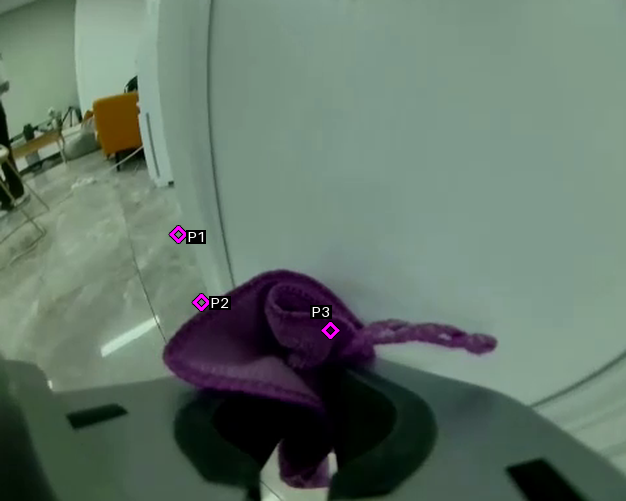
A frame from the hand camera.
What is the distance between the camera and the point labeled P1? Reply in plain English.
It's 64.6 centimeters away.
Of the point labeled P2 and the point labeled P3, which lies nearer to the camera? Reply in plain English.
The point labeled P3 is closer to the camera.
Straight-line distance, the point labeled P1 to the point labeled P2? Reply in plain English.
Estimated: 33.7 centimeters.
